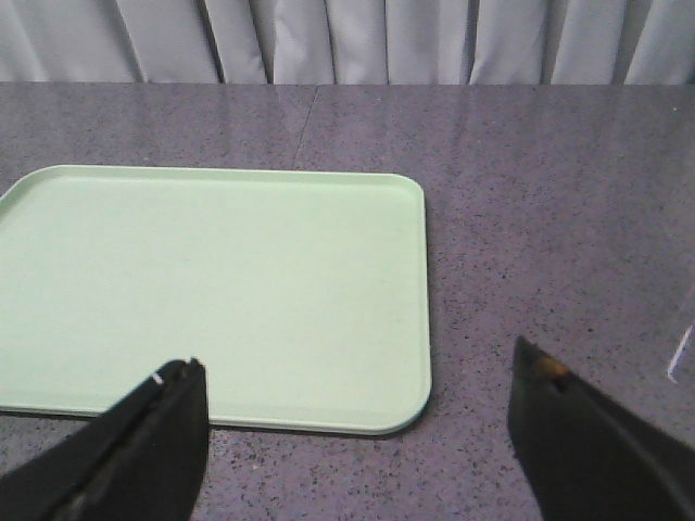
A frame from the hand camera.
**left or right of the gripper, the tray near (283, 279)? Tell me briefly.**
Left, I think.

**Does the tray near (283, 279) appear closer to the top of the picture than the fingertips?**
Yes.

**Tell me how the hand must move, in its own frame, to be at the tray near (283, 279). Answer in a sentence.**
Move the gripper 5.0 centimeters to the left, 9.3 centimeters down and 27.1 centimeters forward.

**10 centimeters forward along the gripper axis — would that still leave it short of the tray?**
Yes

